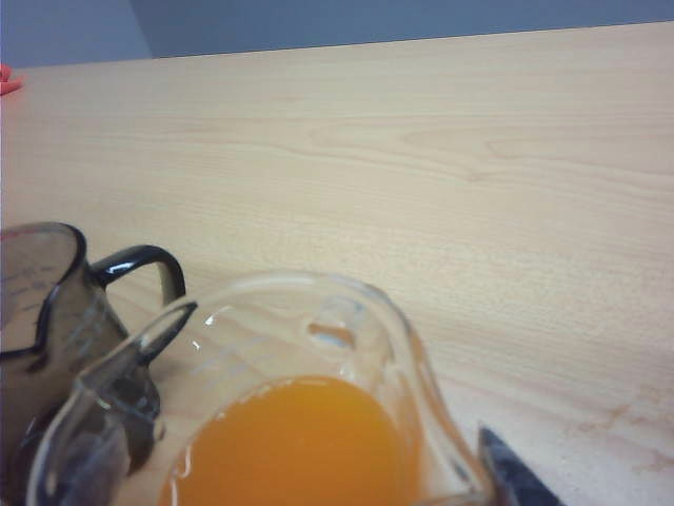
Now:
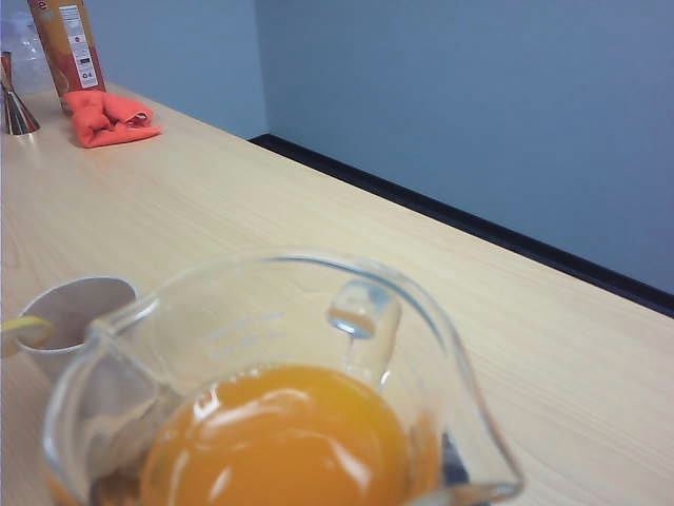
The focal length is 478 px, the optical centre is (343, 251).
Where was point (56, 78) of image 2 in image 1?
out of view
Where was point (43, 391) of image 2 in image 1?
out of view
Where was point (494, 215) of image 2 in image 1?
hidden
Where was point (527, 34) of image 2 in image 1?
out of view
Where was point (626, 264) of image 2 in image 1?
hidden
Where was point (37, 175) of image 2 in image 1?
out of view
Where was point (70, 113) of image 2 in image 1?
out of view
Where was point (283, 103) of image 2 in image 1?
hidden
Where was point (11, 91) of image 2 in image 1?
out of view
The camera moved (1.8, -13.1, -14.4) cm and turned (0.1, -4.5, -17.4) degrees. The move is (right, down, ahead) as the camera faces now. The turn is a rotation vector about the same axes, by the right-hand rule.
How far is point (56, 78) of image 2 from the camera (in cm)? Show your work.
Same point in image 1: out of view, so can't triangulate
Depth by eye ≈ 84.4 cm
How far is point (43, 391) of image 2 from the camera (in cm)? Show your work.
Same point in image 1: out of view, so can't triangulate
Depth by eye ≈ 38.0 cm
